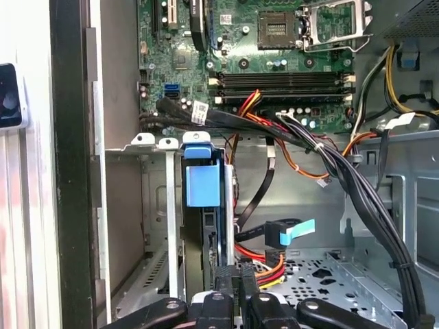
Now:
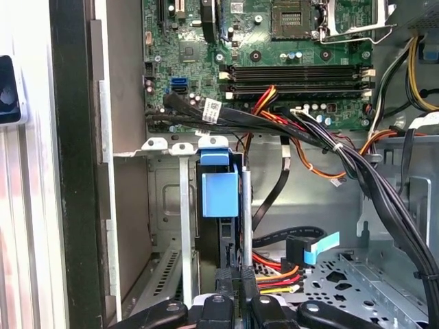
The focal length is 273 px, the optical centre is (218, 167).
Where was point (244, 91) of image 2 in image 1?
[232, 96]
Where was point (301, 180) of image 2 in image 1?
[289, 181]
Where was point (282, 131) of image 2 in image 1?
[266, 131]
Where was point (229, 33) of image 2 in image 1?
[218, 43]
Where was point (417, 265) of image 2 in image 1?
[391, 255]
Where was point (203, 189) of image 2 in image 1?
[187, 180]
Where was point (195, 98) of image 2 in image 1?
[186, 103]
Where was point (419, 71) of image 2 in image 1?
[398, 78]
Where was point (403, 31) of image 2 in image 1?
[381, 41]
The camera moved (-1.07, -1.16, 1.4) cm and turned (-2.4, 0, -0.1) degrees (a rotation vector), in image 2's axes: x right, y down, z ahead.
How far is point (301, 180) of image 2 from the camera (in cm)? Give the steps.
Match in image 1: (289, 181)
Lens distortion: small
Corrected for the turn = (289, 181) rotated by (2.4, 0, 0.1) degrees = (289, 170)
Disparity in x = 289 - 301 = -12 px
Pixels from centre = 289 - 218 = 71 px
Depth = (focal length * move right - pixels from centre * move ahead) / disparity = (273 * (-1.07) - 71 * 1.4) / (-12) = (-292.11 - 99.4) / (-12) = -391.51 / (-12) = 32.6 cm
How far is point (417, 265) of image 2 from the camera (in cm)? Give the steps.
Match in image 1: (391, 255)
Lens distortion: small
Corrected for the turn = (391, 255) rotated by (2.4, 0, 0.1) degrees = (389, 243)
Disparity in x = 389 - 417 = -28 px
Pixels from centre = 389 - 218 = 171 px
Depth = (focal length * move right - pixels from centre * move ahead) / disparity = (273 * (-1.07) - 171 * 1.4) / (-28) = (-292.11 - 239.4) / (-28) = -531.51 / (-28) = 19.0 cm
